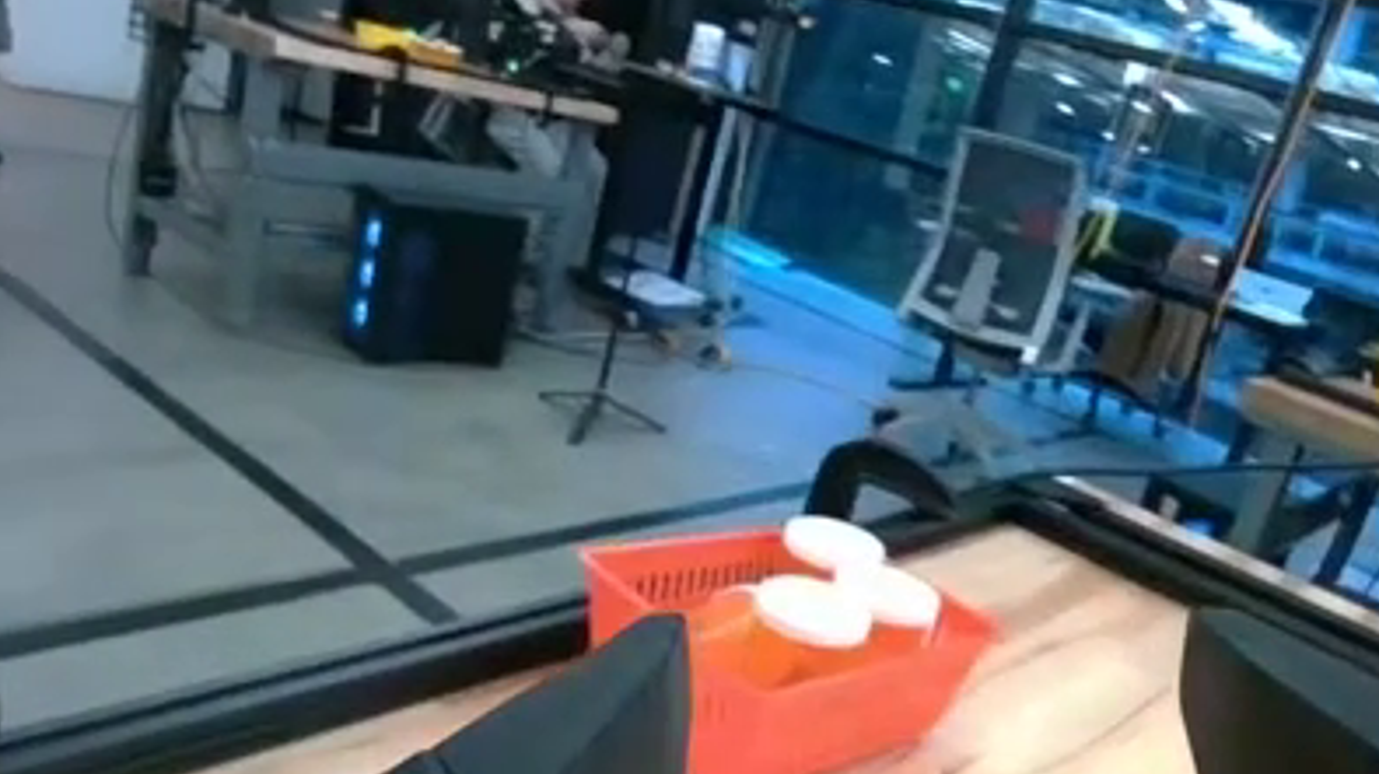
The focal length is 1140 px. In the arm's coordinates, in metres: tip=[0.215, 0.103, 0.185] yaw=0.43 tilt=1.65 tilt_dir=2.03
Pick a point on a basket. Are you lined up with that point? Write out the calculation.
Basket: pixel (733, 698)
Where the gripper would land if lowered straight down: below the picture
Offset right in the picture ≈ -0.009 m
Offset up in the picture ≈ 0.256 m
Picture right, in the arm's axes = (cos(yaw), sin(yaw)) = (cos(0.43), sin(0.43)) = (0.909, 0.417)
Picture up, in the arm's axes = (-sin(yaw), cos(yaw)) = (-0.417, 0.909)
Move = offset right × picture right + offset up × picture up = -0.009 × (0.909, 0.417) + 0.256 × (-0.417, 0.909) = (-0.115, 0.229) m
Target = tip + move = (0.215, 0.103) + (-0.115, 0.229) = (0.100, 0.332) m
Distance to move = √((-0.115)² + 0.229²) = 0.256 m
Lined up (within 0.02 m)? 0.256 ≥ 0.02, so no
